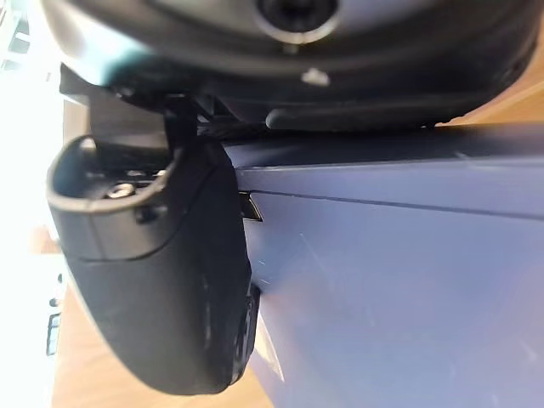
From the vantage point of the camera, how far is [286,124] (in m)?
0.070

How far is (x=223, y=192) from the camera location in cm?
7.3

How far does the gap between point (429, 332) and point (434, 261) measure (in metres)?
0.027

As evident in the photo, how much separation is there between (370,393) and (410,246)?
8.4cm

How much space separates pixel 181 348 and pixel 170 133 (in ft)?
0.172

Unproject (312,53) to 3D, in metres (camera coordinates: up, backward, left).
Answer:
(0.027, -0.046, -0.006)

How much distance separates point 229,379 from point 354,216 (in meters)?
0.062

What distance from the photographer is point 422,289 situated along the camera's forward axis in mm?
64

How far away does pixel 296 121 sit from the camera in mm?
69

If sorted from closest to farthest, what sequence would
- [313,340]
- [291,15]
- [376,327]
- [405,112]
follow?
[291,15] < [405,112] < [376,327] < [313,340]

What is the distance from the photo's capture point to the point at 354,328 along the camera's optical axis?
0.093 m

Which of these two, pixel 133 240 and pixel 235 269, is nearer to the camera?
pixel 133 240

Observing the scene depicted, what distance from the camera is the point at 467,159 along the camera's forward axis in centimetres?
4.6

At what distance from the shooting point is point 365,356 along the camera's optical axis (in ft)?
0.324

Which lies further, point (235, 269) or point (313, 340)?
point (313, 340)

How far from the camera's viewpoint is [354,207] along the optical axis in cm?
6.8

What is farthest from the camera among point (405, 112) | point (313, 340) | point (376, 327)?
point (313, 340)

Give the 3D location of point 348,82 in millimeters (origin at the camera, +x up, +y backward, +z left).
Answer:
(26, -52, -14)

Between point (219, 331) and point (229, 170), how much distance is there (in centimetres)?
4.5

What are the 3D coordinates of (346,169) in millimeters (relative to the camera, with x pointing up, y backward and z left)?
(10, -67, -18)

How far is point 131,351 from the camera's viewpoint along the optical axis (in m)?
0.067

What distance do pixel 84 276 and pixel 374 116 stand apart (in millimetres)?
77
